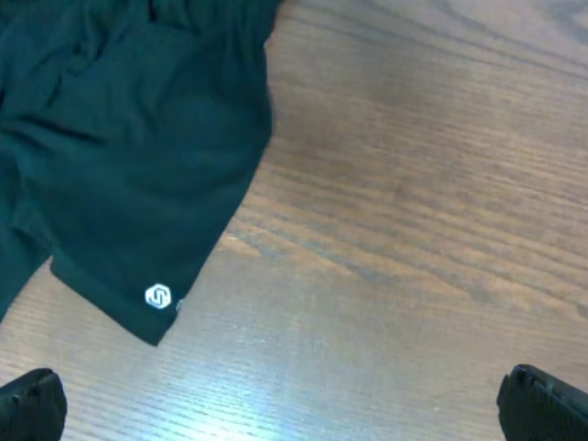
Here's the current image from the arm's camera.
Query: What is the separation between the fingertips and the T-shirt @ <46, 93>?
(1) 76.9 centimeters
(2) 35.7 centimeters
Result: 2
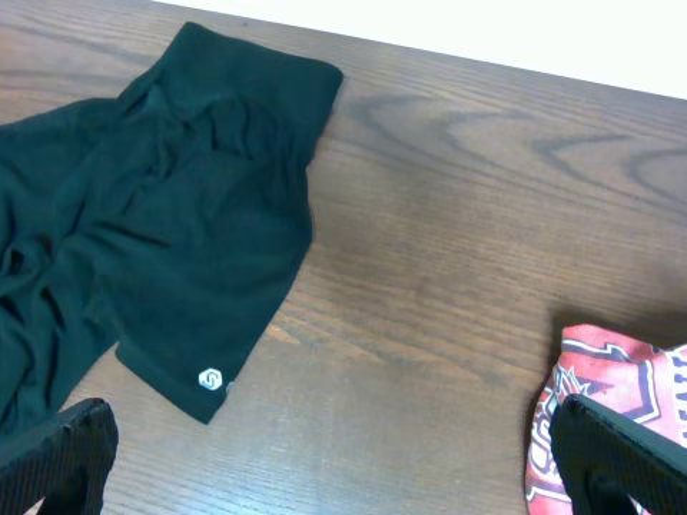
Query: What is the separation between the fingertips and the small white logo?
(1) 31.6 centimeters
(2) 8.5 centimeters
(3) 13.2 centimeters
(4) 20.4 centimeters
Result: 1
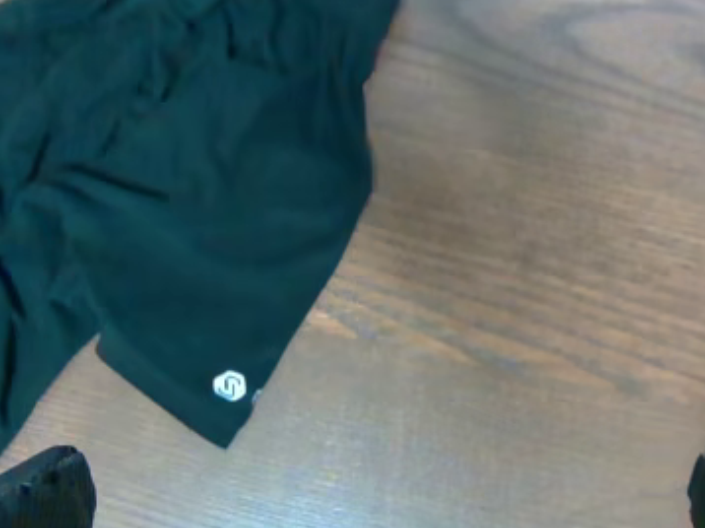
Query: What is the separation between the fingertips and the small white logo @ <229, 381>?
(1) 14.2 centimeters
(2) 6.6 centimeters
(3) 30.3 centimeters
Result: 3
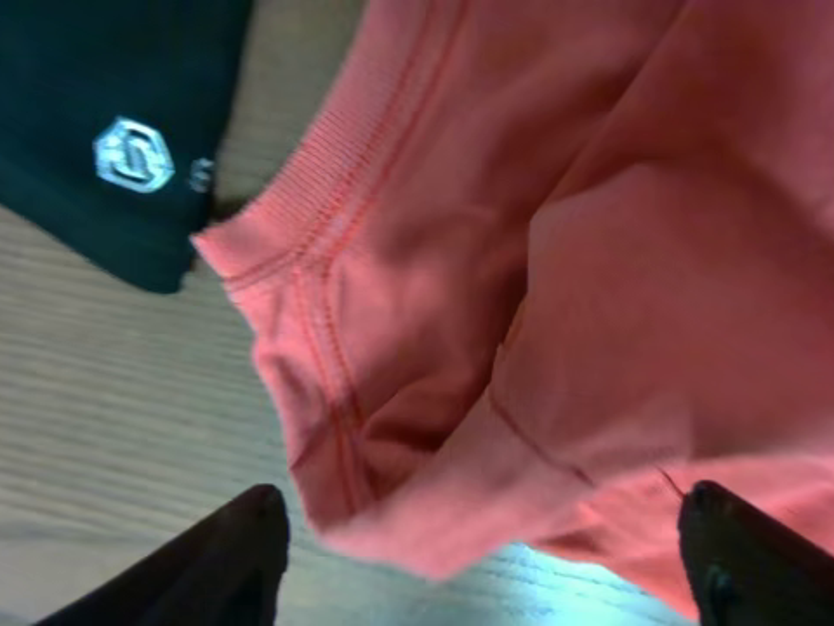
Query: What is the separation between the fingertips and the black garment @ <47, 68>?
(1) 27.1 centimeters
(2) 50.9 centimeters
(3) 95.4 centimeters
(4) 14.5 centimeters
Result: 4
